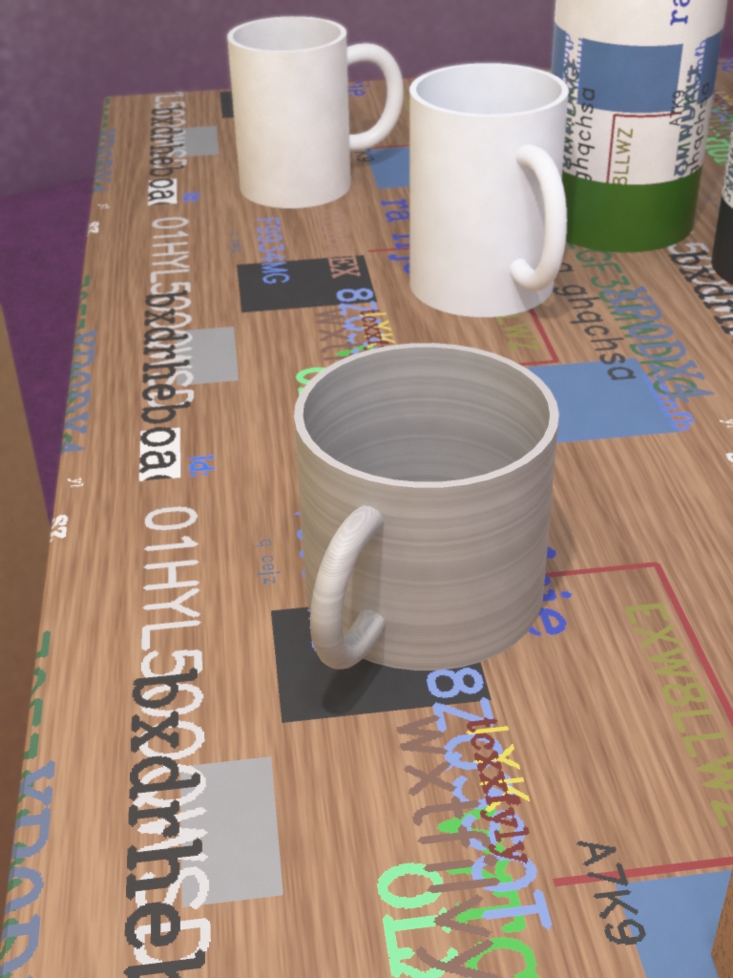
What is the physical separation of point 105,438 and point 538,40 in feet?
11.095

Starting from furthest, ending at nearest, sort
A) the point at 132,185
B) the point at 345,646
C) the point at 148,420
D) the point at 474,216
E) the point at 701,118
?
the point at 132,185 → the point at 701,118 → the point at 474,216 → the point at 148,420 → the point at 345,646

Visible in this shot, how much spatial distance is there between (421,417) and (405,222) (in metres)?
0.286

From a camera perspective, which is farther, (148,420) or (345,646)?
(148,420)

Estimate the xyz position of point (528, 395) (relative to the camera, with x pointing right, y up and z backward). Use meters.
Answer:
(0.057, 0.033, -0.438)

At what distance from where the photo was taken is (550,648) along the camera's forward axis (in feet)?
1.439

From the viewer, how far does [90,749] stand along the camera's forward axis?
15.95 inches

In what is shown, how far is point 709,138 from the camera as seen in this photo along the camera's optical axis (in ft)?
2.698

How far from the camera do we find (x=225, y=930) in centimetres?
35.0

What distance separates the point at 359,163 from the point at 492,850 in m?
0.535

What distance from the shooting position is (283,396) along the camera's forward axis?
22.65 inches

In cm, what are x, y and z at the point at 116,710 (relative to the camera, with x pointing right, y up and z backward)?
(-8.4, -7.5, -41.9)

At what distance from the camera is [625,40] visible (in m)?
0.621

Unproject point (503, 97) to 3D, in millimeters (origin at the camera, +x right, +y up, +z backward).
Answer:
(71, 201, -637)

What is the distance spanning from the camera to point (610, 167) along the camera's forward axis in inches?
26.04

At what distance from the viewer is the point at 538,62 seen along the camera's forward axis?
365.6 cm

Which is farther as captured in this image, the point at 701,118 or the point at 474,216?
the point at 701,118

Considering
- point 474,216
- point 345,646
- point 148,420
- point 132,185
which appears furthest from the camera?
point 132,185

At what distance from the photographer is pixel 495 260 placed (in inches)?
24.15

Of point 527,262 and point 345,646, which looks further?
point 527,262

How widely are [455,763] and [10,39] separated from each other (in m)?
2.859

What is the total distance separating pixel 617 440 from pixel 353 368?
149 millimetres

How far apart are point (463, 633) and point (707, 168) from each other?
0.474 metres
